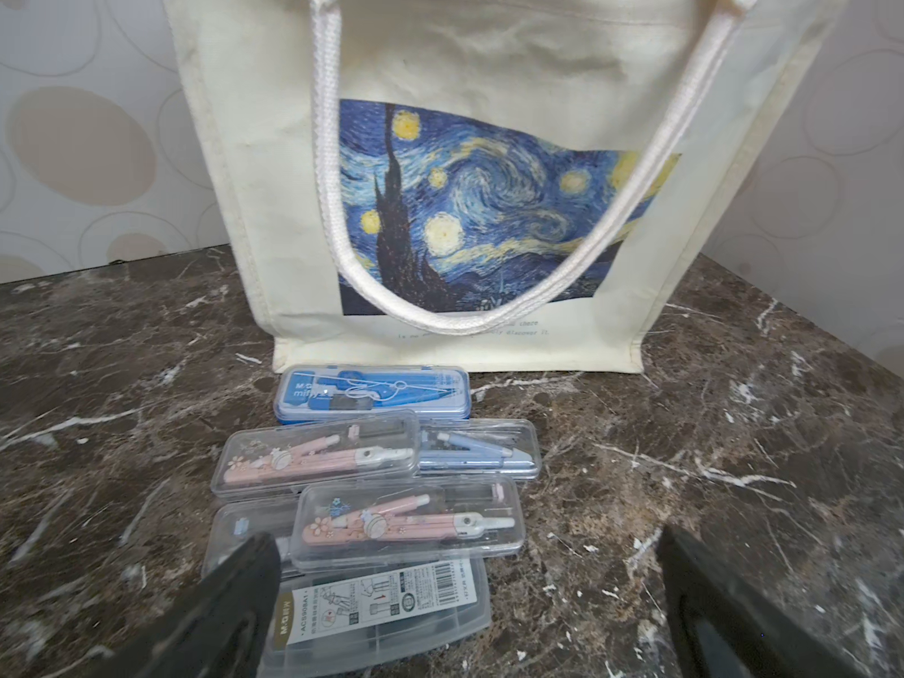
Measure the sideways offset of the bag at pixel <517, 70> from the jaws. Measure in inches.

right: 1.0

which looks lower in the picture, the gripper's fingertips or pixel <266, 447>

the gripper's fingertips

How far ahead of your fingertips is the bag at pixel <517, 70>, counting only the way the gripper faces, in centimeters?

17.4

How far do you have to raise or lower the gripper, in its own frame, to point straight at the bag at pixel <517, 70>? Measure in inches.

up: 4.5

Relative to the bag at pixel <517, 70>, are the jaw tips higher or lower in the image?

lower

